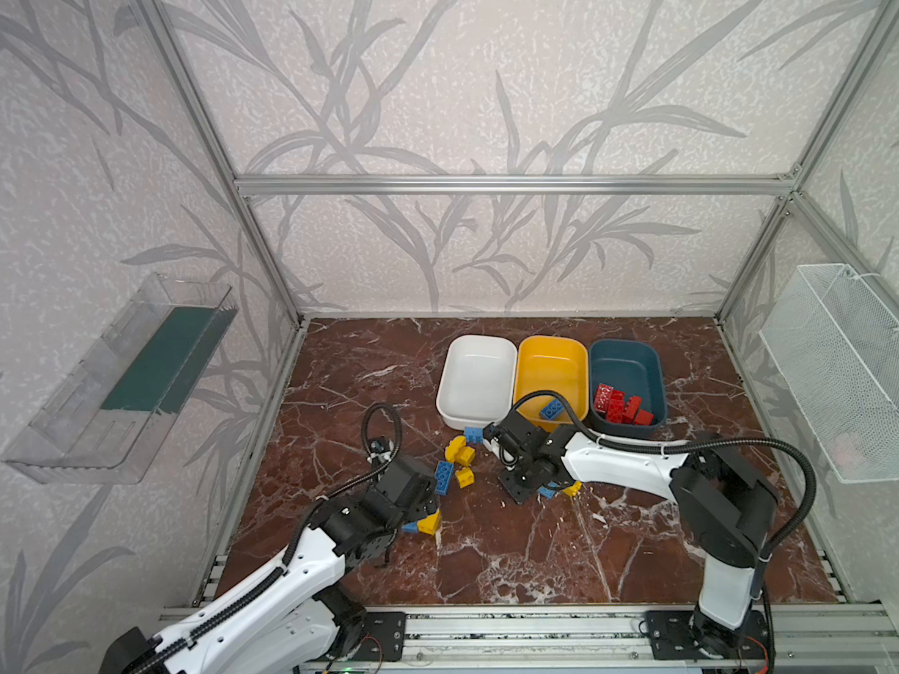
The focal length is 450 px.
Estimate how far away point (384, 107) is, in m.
0.86
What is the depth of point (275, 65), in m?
0.80
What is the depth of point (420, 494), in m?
0.64
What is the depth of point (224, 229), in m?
0.96
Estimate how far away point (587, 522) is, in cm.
87.8
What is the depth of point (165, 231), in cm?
79.2
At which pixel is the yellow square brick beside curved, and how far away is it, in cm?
(465, 456), 94.5 cm
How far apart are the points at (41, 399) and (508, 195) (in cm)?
85.5
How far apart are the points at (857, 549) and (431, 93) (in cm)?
116.1
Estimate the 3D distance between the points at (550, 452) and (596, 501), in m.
0.32
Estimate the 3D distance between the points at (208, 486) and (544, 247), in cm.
90.6
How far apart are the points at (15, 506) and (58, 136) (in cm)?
47.6
